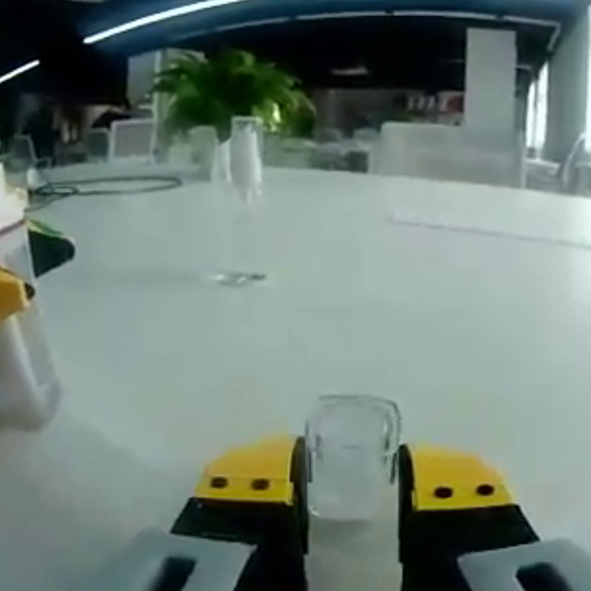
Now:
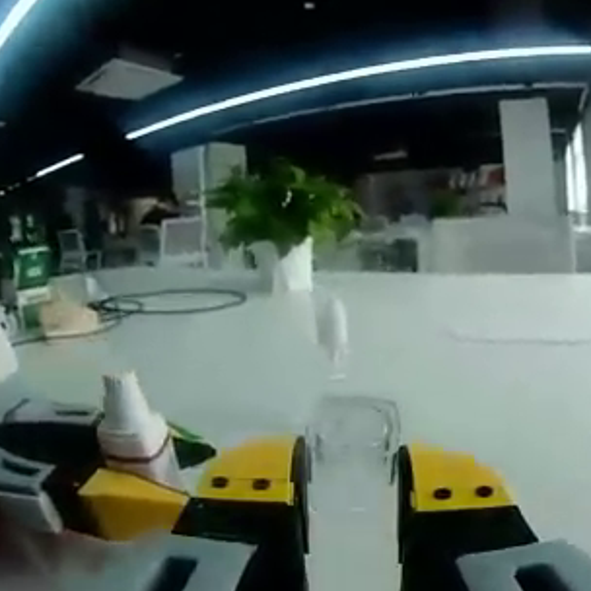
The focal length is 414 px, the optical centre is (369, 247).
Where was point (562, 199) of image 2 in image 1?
[520, 132]
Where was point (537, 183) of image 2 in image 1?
[496, 114]
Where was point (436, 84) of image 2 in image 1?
[405, 4]
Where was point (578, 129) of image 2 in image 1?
[544, 68]
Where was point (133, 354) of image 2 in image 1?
[63, 229]
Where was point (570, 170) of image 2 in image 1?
[531, 107]
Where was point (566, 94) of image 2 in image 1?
[537, 31]
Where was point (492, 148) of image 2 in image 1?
[455, 75]
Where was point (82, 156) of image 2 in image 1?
[38, 62]
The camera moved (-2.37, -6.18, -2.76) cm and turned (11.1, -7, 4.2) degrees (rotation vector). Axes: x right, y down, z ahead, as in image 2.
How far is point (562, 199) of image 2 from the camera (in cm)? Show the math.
In image 1: (520, 132)
Lens distortion: too large to triangulate
Estimated depth: about 490.6 cm
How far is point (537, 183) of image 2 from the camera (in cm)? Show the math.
In image 1: (496, 114)
Lens distortion: too large to triangulate
Estimated depth: about 463.5 cm
